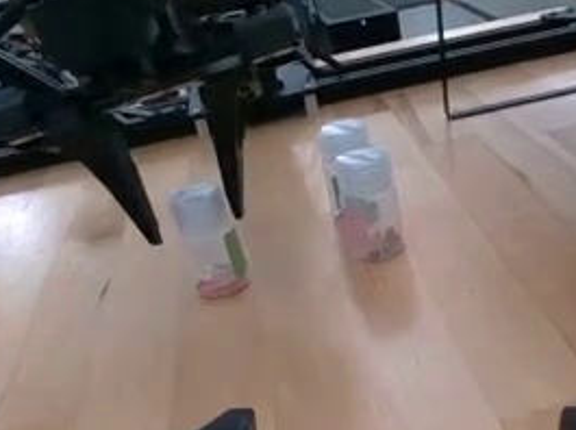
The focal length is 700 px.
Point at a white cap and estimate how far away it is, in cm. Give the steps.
Location: (364, 166)
Endpoints: (335, 172), (392, 172)
Apparent size = 392 − 335 = 57 px
True size ≈ 3.2 cm
Distance = focal length × true size ÷ apparent size = 700 × 3.2 ÷ 57 = 39.3 cm
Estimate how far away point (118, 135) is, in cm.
38.9
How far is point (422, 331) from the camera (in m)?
0.358
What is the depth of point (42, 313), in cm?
44.1
